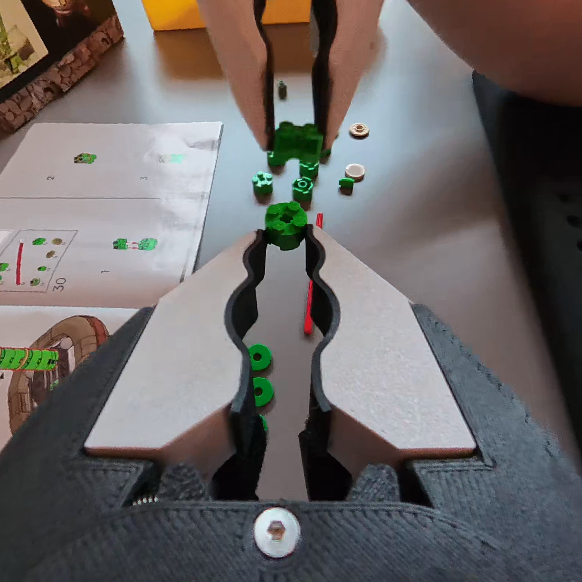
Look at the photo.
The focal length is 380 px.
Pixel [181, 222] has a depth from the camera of 278 millimeters.
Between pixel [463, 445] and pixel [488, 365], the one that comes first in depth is pixel [463, 445].
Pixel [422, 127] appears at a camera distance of 334 millimeters.
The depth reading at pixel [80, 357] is 214 millimeters.
